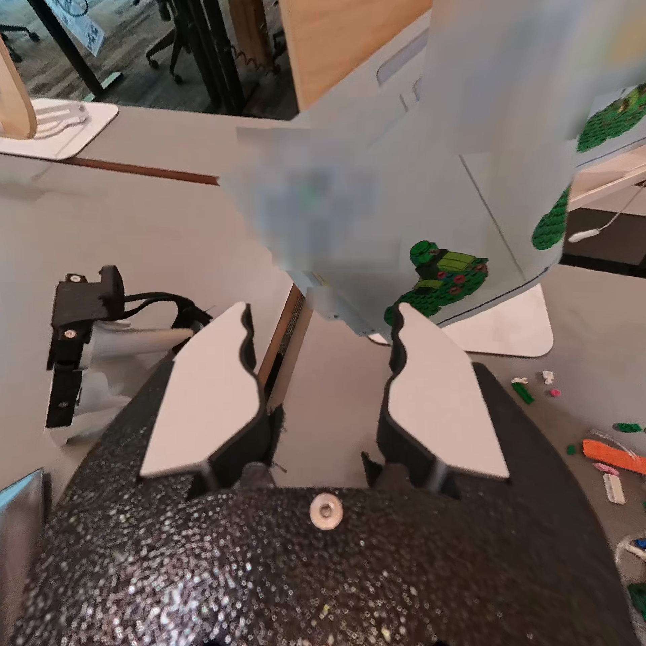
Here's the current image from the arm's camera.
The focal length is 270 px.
the spot at column 200, row 208 vs the table at column 576, row 384, which is further away
=> spot at column 200, row 208
I want the one farther from the camera, the spot at column 639, row 514 or the spot at column 177, row 216.
=> spot at column 177, row 216
Looking at this photo, would you say the spot at column 151, row 10 is nearer to the camera than the spot at column 46, row 279?
=> No.
I'd like the distance from the camera to the spot at column 196, row 181. Use centimetres.
=> 42
What's the depth of the spot at column 644, row 391 in this frame? Use centimetres.
=> 29
Give the 3D distance separating the spot at column 639, row 514 and the table at column 576, row 384. Use centimetres.
=> 12
